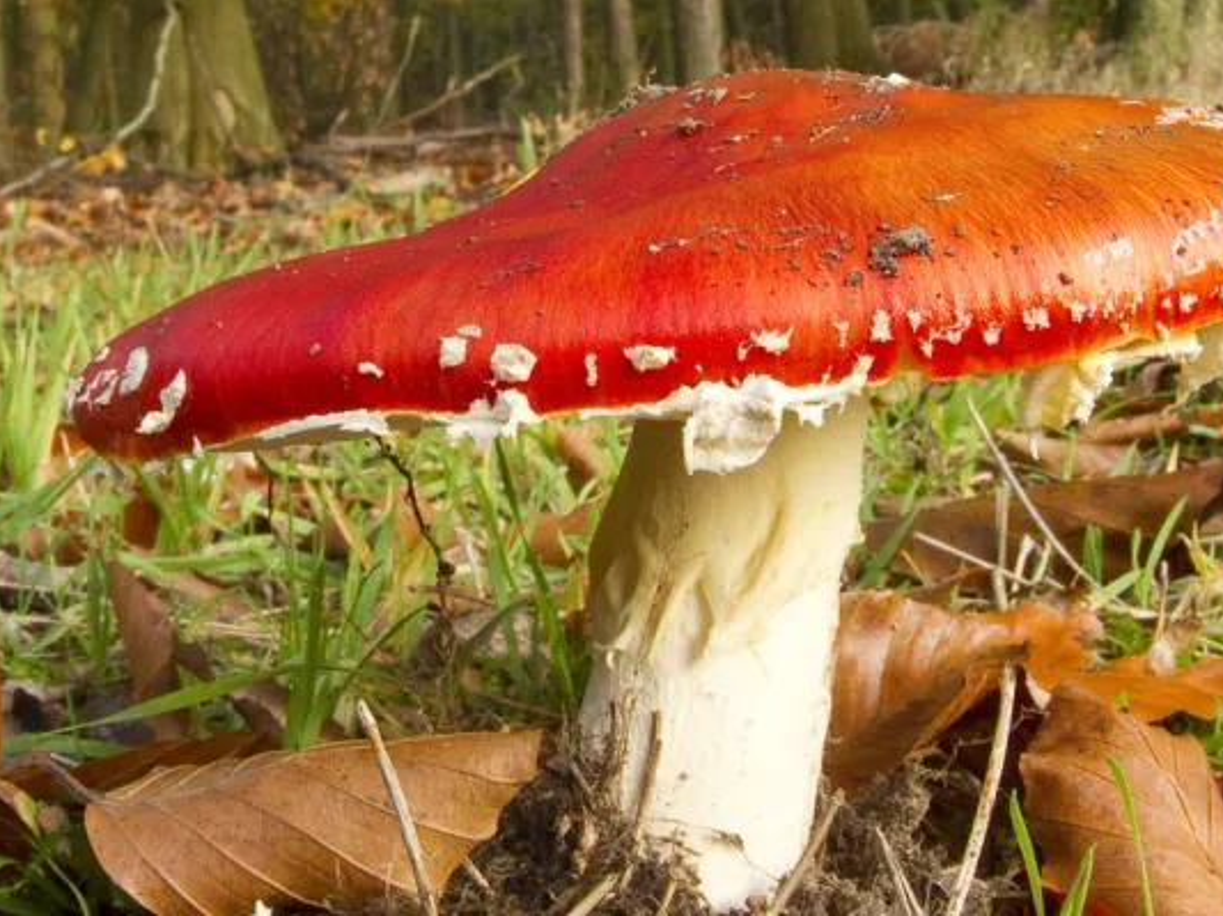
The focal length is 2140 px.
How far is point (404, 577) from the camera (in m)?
0.516
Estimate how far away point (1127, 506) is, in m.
0.525
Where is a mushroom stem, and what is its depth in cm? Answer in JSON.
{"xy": [723, 641], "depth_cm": 40.3}
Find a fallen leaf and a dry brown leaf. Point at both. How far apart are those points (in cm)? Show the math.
Fallen leaf: at (928, 673), depth ~ 45.1 cm
Dry brown leaf: at (1068, 515), depth ~ 53.1 cm
Difference across the image ~ 6.0 cm
Depth difference = 53.1 - 45.1 = 8.0 cm
Distance = sqrt(difference across the image**2 + depth difference**2) = sqrt(6.0**2 + 8.0**2) = 10.0 cm
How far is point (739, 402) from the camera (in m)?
0.329
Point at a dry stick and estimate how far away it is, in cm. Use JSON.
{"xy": [1026, 499], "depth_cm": 51.0}
